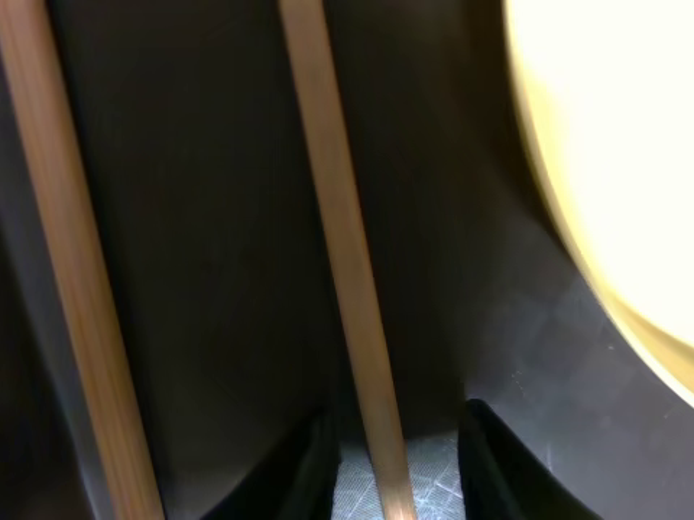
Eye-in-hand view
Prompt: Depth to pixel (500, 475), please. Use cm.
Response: around 6 centimetres

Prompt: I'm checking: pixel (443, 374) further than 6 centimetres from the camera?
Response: yes

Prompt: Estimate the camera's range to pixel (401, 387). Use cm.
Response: around 10 centimetres

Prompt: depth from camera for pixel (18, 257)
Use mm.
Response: around 90 millimetres

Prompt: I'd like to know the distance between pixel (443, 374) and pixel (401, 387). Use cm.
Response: around 1 centimetre

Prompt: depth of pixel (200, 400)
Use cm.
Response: around 9 centimetres

